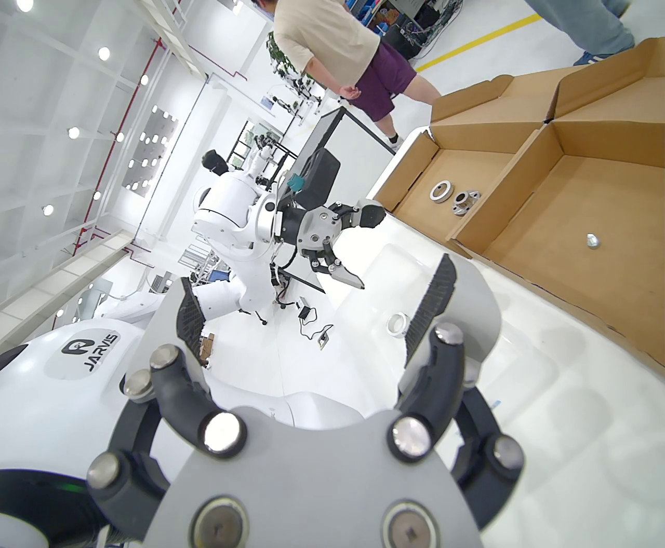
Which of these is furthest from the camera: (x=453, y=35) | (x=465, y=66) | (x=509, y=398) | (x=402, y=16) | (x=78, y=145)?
(x=78, y=145)

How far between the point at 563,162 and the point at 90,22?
4971 mm

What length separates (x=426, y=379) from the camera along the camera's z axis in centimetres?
6.6

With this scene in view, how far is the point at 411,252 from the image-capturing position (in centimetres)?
55.0

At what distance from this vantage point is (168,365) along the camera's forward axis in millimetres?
73

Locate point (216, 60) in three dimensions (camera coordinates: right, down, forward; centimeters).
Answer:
(-171.4, -352.8, 405.4)

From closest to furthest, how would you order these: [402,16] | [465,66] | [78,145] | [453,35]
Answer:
[465,66]
[453,35]
[402,16]
[78,145]

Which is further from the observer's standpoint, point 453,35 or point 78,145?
point 78,145

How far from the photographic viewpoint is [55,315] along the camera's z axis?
4.134 metres

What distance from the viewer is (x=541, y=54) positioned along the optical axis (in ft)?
4.413

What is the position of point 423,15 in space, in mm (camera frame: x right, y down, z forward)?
(1366, -3231, 2892)

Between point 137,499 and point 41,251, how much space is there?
586.0cm

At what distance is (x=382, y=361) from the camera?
0.482m

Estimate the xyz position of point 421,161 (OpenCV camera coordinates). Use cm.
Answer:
(26.9, -27.7, 63.1)

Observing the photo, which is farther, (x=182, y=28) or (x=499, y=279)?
(x=182, y=28)

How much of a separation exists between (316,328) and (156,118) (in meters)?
4.722

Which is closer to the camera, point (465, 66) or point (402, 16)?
point (465, 66)

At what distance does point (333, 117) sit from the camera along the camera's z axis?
3.093 feet

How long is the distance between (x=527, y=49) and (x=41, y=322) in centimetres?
661.9

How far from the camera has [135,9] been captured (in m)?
3.188

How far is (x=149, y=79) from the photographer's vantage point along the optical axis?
4044 millimetres

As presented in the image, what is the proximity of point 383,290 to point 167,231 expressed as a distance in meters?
5.790

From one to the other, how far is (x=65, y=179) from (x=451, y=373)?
18.469 feet
